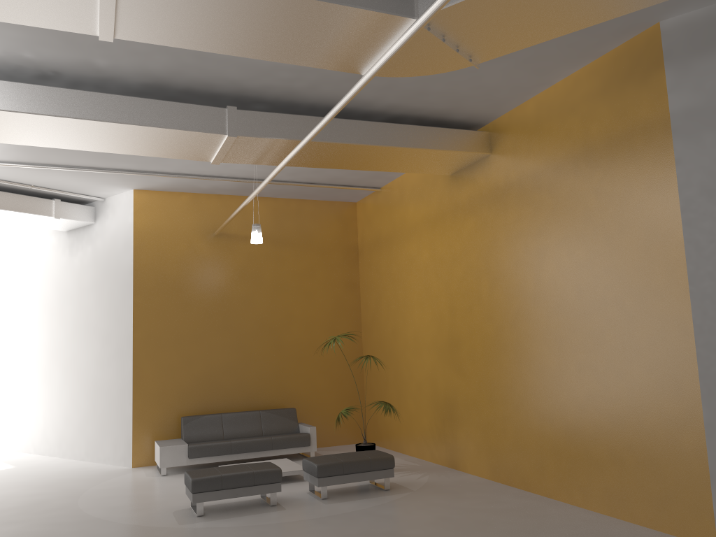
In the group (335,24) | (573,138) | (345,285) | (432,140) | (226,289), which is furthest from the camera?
(345,285)

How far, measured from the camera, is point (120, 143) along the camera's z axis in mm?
6722

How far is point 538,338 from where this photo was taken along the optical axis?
23.0ft

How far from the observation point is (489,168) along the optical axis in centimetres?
792

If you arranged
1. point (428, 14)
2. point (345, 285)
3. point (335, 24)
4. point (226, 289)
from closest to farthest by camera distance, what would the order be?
point (428, 14) < point (335, 24) < point (226, 289) < point (345, 285)

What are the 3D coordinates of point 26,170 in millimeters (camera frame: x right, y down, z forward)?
(-4866, -1431, 9095)

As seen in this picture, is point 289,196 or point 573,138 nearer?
point 573,138

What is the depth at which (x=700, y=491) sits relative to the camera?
5.12 m

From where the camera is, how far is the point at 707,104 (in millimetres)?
5263

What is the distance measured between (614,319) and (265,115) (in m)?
4.17

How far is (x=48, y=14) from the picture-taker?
431 cm

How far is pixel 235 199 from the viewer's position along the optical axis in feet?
36.1

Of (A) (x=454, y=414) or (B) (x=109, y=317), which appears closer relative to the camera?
(A) (x=454, y=414)

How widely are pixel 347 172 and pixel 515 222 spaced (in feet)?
11.0

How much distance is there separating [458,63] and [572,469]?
4261mm

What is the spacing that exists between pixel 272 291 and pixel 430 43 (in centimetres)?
680

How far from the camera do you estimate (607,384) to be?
6060mm

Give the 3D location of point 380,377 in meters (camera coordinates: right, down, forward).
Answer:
(0.39, 1.90, 10.85)

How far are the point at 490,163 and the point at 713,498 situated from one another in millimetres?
4466

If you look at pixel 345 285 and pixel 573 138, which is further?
pixel 345 285

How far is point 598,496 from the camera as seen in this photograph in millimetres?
6150

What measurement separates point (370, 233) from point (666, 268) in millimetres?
6398

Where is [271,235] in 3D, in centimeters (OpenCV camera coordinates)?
(-156, -59, 1117)
